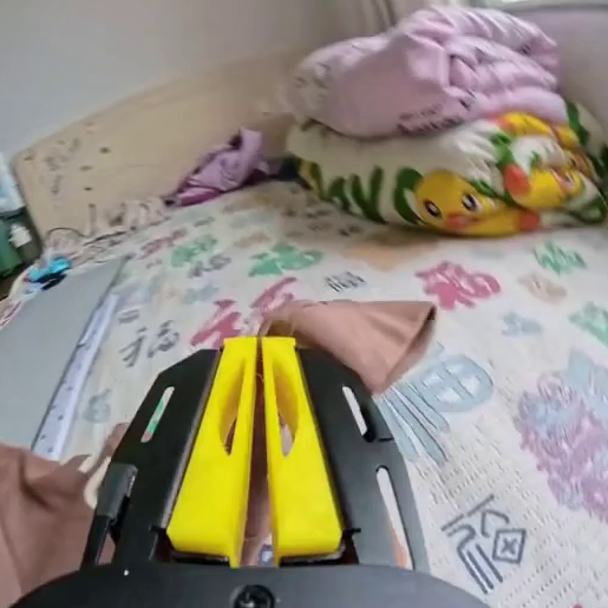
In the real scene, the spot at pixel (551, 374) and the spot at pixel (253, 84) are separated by 2.137m, point to point.
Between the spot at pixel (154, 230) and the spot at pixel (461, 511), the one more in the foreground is the spot at pixel (461, 511).
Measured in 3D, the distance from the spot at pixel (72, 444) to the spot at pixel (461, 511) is 0.514m.
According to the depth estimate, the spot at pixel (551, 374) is 0.360m from the camera.
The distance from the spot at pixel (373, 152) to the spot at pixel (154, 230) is 1.026m.
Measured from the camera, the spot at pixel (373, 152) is 0.881m away.
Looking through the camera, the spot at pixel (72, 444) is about 0.391m away.
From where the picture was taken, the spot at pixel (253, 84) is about 1.826m away.
